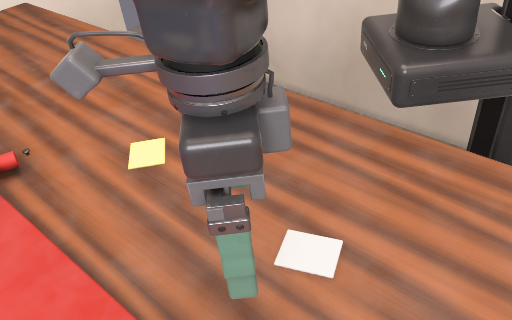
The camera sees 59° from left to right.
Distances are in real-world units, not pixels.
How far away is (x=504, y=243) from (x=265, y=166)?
0.277m

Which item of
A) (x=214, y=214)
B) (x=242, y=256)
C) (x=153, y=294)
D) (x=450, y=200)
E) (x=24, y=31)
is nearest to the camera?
(x=214, y=214)

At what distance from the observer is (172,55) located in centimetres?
25.1

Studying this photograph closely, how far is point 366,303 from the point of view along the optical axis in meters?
0.407

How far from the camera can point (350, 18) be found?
1.780m

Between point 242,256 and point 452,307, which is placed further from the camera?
point 452,307

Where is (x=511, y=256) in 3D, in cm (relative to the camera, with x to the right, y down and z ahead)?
(24.6, 9.3, 43.3)

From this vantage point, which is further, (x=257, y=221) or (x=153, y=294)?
(x=257, y=221)

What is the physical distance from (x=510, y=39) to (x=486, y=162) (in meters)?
0.400

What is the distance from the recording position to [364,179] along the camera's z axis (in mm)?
539

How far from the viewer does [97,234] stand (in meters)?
0.505

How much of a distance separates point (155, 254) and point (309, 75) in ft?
5.631

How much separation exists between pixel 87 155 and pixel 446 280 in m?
0.478

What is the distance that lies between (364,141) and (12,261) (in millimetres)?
440

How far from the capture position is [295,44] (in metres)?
2.040

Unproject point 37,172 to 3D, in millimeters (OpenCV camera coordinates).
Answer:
(-295, 17, 608)

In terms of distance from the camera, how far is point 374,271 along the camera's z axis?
0.433 metres

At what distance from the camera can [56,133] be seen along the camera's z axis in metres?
0.682

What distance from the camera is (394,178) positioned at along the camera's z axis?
0.536 m

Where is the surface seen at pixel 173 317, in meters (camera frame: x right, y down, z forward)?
(-0.076, 0.144, 0.413)

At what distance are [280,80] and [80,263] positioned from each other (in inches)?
72.77

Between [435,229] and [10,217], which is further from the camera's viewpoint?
[10,217]

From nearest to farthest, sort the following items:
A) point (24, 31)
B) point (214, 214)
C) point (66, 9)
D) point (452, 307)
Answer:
point (214, 214) < point (452, 307) < point (24, 31) < point (66, 9)
